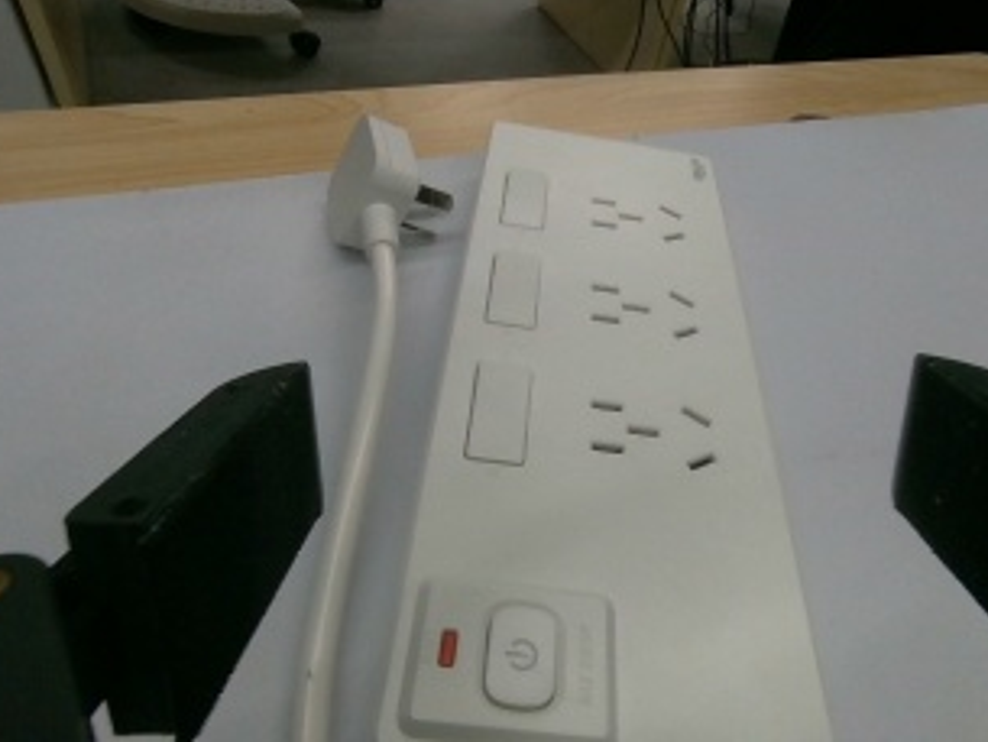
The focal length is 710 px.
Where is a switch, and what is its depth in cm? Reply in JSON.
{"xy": [519, 672], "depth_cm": 12.9}
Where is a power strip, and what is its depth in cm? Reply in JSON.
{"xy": [610, 416], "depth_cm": 17.5}
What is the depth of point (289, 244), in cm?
23.6
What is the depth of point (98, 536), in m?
0.061
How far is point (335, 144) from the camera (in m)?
0.316
